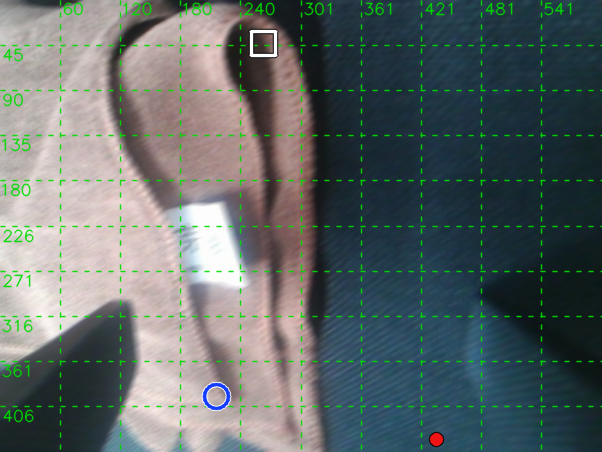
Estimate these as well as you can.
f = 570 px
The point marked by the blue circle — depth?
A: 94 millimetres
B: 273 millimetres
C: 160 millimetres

C

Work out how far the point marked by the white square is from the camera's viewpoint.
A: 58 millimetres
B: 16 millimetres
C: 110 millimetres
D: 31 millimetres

C

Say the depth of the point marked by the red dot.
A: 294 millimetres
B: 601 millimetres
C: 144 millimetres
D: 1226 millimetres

C

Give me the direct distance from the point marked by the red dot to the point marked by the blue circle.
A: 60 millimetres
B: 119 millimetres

A

